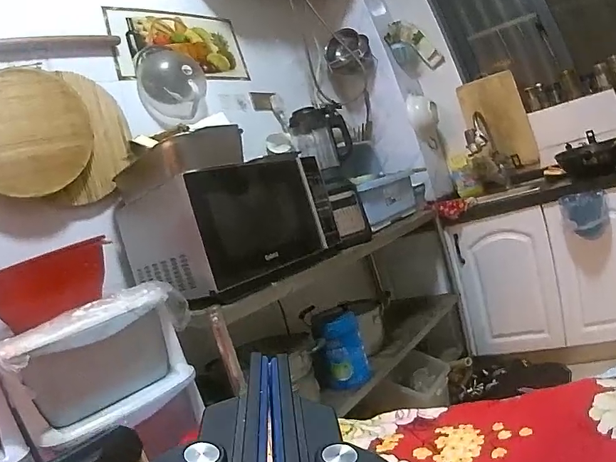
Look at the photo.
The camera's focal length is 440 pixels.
A ruler laid along the microwave would read about 50.1 cm.
The width across the microwave works out to 28.0 cm.
The distance between the lens and the microwave is 90.5 cm.
The camera's distance to the red floral cloth at <605, 449> comes out to 32.7 cm.
